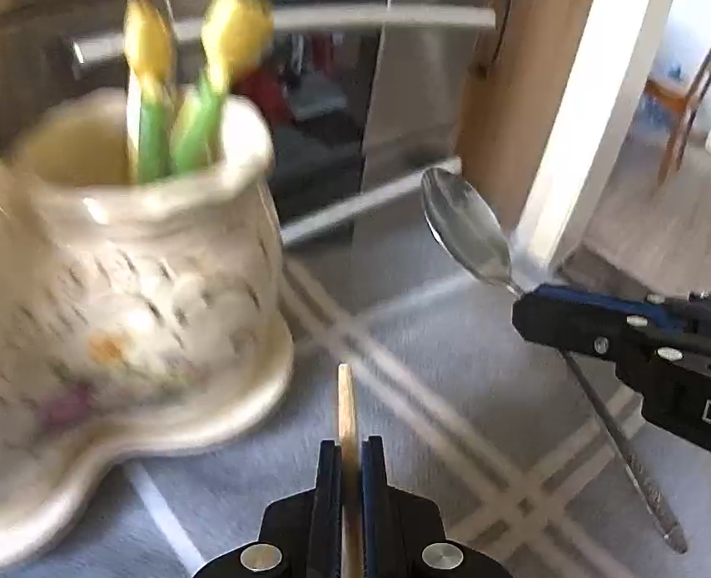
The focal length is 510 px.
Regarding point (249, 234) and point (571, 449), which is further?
point (571, 449)

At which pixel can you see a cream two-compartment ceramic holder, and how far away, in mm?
(19, 316), 110 mm

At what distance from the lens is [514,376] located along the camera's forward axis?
257mm

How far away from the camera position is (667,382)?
11.1 cm

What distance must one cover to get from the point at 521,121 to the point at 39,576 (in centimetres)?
98.7

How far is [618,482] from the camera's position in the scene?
0.213 m

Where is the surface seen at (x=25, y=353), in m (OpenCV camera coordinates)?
(-0.087, 0.015, 0.114)

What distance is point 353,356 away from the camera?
252mm

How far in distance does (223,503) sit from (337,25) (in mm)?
387

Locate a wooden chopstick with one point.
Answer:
(345, 404)

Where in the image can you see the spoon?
(464,231)

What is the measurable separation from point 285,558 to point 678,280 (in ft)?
5.369

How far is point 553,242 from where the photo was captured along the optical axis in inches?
46.31

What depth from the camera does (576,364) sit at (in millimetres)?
265

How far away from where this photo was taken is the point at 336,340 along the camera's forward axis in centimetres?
25.9

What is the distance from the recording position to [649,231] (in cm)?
157.7

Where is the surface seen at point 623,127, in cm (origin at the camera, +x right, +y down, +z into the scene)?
(67.0, -41.9, 112.0)

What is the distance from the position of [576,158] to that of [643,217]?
0.814 metres

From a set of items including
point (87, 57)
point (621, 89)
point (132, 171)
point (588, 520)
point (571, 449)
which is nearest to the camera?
point (132, 171)

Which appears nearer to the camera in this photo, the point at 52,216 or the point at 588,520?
the point at 52,216
